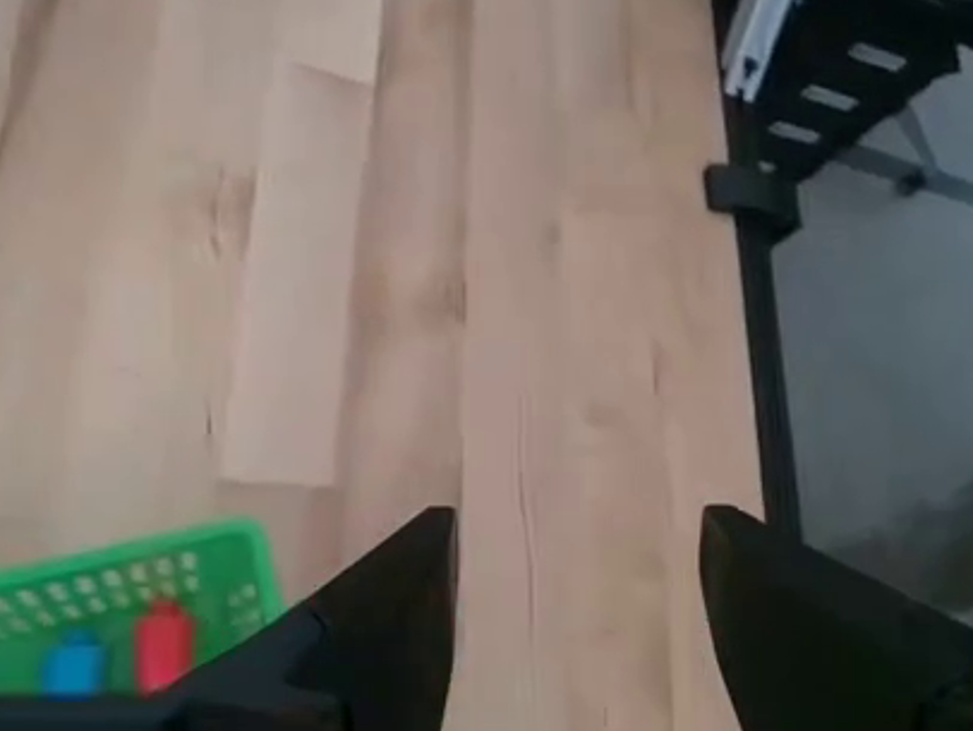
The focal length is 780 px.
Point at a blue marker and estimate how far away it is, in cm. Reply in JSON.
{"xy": [73, 665], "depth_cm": 23.5}
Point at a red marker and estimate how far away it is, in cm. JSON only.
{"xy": [164, 631], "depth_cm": 24.5}
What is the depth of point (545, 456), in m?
0.34
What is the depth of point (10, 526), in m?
0.25
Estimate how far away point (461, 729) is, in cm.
28.8
